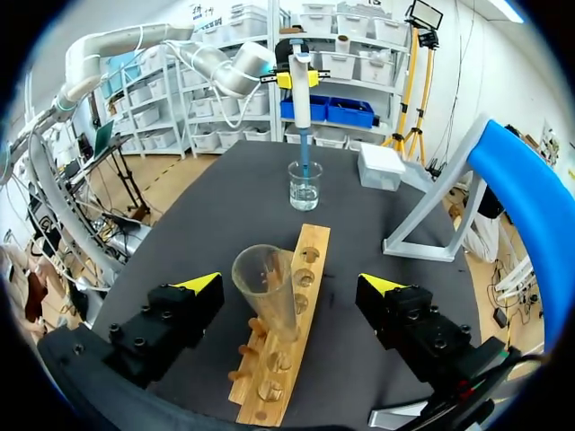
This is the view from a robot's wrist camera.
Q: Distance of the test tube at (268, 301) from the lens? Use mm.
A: ~62 mm.
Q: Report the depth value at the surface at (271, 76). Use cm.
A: ~29.7 cm.
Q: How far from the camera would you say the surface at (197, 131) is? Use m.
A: ~2.204 m.
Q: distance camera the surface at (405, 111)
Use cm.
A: ~121.7 cm.
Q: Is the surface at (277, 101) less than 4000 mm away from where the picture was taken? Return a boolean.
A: True
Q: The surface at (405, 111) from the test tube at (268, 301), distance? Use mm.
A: ~1727 mm.
